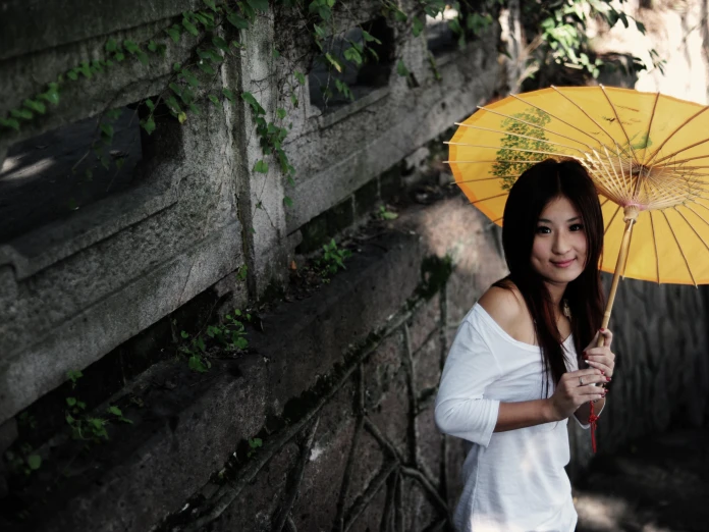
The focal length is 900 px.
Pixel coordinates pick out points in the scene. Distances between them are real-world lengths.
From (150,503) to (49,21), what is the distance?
47.3 inches

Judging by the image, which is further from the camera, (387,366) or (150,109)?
(387,366)

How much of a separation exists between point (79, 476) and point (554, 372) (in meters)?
1.26

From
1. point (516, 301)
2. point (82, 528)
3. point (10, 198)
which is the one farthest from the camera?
point (10, 198)

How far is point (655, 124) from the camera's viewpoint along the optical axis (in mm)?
2439

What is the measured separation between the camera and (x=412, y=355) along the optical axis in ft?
12.7

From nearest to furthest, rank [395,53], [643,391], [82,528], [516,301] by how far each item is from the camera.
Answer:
[82,528], [516,301], [395,53], [643,391]

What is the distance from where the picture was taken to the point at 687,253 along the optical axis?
101 inches

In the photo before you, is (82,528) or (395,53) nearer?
(82,528)

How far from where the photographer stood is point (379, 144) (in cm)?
391

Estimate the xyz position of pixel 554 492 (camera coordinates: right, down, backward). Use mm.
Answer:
(566, 641, -2532)

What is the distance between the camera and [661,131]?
7.96 feet

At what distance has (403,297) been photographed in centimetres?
374

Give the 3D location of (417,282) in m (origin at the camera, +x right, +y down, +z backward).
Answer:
(0.27, 0.07, -3.88)

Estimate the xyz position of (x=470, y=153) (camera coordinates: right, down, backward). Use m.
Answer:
(0.36, -0.35, -2.79)

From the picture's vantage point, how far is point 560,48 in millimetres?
5009

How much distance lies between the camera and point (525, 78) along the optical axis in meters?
5.27

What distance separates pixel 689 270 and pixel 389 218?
163 centimetres

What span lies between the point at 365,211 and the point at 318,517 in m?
1.37

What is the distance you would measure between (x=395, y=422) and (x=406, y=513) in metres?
0.44

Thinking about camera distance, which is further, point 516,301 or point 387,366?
point 387,366

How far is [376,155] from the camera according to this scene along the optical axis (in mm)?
3894

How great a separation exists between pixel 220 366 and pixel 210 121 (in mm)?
745
